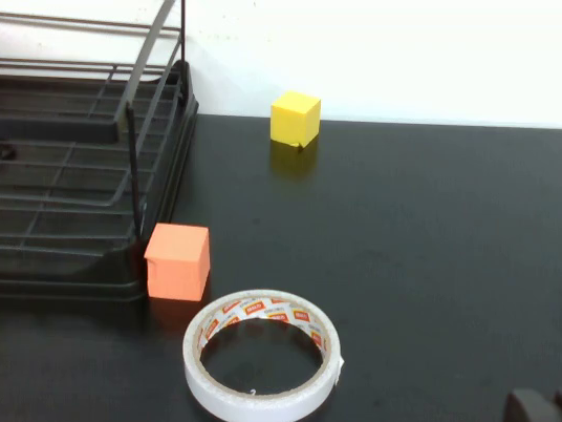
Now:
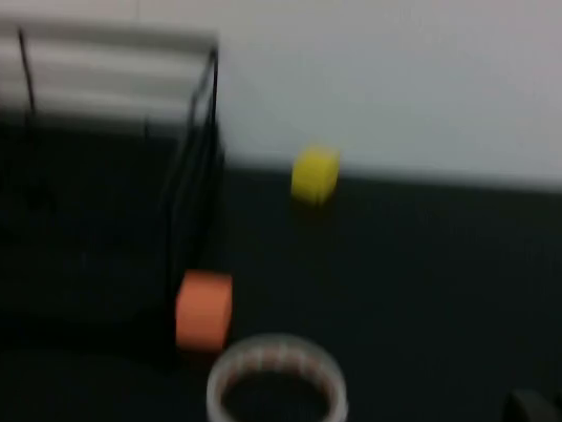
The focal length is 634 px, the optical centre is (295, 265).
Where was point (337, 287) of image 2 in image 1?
[325, 237]
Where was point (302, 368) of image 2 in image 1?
[290, 321]
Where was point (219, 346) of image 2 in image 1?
[196, 298]
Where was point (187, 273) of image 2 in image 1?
[158, 226]
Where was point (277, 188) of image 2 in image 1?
[255, 141]
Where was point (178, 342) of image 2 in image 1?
[149, 299]
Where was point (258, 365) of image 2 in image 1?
[240, 320]
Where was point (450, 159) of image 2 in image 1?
[440, 106]
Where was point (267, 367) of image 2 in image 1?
[251, 321]
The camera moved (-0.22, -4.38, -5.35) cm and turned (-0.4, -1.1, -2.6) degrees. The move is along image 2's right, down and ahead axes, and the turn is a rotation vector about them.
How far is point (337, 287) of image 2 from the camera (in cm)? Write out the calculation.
Same point in image 1: (325, 237)
Lens distortion: small
With the camera's turn undone = (325, 237) rotated by (0.4, 1.1, 2.6) degrees = (339, 234)
Shift in y = 234 - 287 = -53 px
Pixels from centre = 234 - 265 = -31 px
Depth = (focal length * move down - pixels from centre * move ahead) / shift = (634 * (-4.38) - (-31) * (-5.35)) / (-53) = (-2776.92 - 165.85) / (-53) = -2942.77 / (-53) = 55.5 cm
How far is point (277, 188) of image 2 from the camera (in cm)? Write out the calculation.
Same point in image 1: (255, 141)
Lens distortion: small
With the camera's turn undone = (255, 141) rotated by (0.4, 1.1, 2.6) degrees = (273, 135)
Shift in y = 135 - 188 = -53 px
Pixels from centre = 135 - 265 = -130 px
Depth = (focal length * move down - pixels from centre * move ahead) / shift = (634 * (-4.38) - (-130) * (-5.35)) / (-53) = (-2776.92 - 695.5) / (-53) = -3472.42 / (-53) = 65.5 cm
